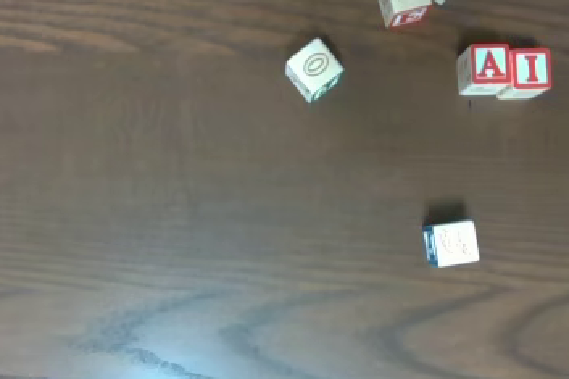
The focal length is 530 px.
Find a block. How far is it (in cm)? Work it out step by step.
Position in the image: (311, 66)
Edge pixels: (300, 52), (328, 89)
Size in pixels = √((328 - 300)² + (89 - 52)²) = 46 px
True size ≈ 3.3 cm
Depth = focal length · true size / size in pixels = 530 · 3.3 / 46 = 38.0 cm
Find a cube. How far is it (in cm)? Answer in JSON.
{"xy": [405, 2], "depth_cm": 37.8}
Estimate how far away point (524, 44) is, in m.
0.414
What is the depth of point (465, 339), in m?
0.406
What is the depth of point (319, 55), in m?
0.374
